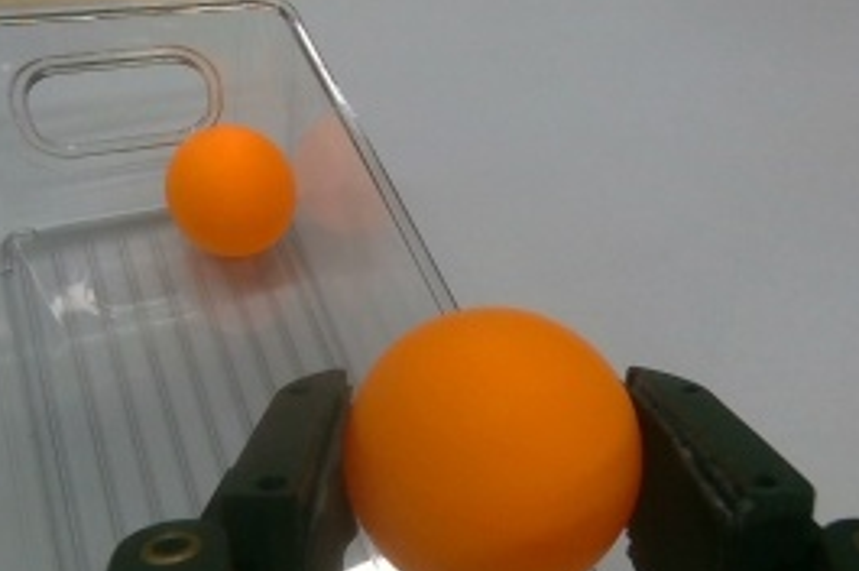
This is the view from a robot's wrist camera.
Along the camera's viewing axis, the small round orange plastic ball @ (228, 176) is 20.7 centimetres out.
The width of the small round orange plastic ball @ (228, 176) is 3.7 centimetres.
